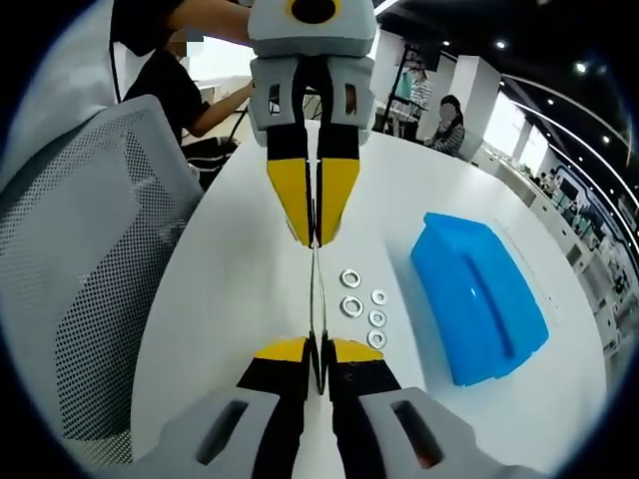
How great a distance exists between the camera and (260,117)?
0.101m

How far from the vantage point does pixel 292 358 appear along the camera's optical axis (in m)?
0.081

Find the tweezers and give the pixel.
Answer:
[315,289]

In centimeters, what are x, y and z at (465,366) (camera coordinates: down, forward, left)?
(9.6, 11.4, -11.3)

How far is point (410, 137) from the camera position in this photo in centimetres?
205.2

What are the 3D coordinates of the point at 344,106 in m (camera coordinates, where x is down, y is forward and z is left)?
(-0.081, 0.103, -0.014)

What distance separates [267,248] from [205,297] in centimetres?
7.3

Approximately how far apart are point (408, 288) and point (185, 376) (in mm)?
201

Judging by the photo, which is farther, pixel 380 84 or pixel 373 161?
pixel 380 84

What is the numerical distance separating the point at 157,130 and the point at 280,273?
0.216 m

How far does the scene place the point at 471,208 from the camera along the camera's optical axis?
14.45 inches

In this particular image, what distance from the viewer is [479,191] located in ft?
1.572

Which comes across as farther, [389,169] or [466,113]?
[466,113]

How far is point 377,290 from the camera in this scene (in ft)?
0.587

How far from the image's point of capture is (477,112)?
257.5 cm

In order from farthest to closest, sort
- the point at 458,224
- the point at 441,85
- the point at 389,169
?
the point at 441,85, the point at 389,169, the point at 458,224

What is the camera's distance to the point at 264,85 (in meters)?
0.099

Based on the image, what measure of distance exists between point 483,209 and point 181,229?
58.7 cm

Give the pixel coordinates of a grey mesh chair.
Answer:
(99, 259)
